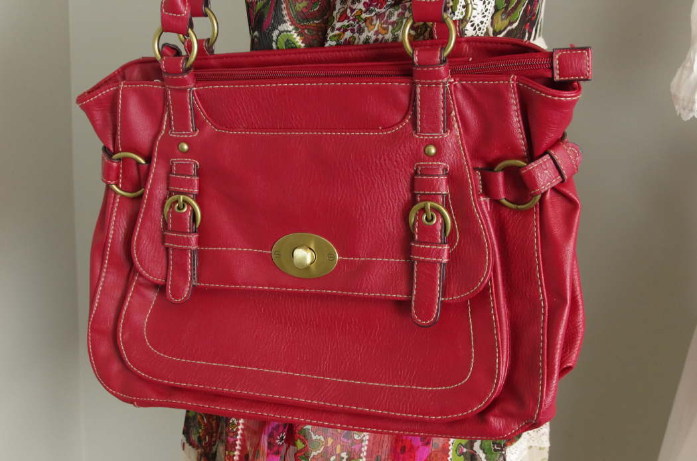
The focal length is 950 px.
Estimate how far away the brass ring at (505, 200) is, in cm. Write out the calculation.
Opposite edges: (517, 159), (517, 210)
Actual span ≈ 3.6 cm
Span in pixels = 210 - 159 = 51 px
Distance from the camera = focal length · actual span / span in pixels = 950 · 3.6 / 51 = 67.1 cm
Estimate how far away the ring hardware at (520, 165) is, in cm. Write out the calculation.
Opposite edges: (503, 160), (526, 209)
Actual span ≈ 3.9 cm
Span in pixels = √((526 - 503)² + (209 - 160)²) = 54 px
Distance from the camera = focal length · actual span / span in pixels = 950 · 3.9 / 54 = 68.6 cm
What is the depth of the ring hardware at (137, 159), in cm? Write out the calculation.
Opposite edges: (128, 152), (128, 197)
Actual span ≈ 3.8 cm
Span in pixels = 197 - 152 = 45 px
Distance from the camera = focal length · actual span / span in pixels = 950 · 3.8 / 45 = 80.2 cm
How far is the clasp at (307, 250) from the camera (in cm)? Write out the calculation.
Opposite edges: (271, 255), (337, 255)
Actual span ≈ 5.1 cm
Span in pixels = 337 - 271 = 66 px
Distance from the camera = focal length · actual span / span in pixels = 950 · 5.1 / 66 = 73.4 cm
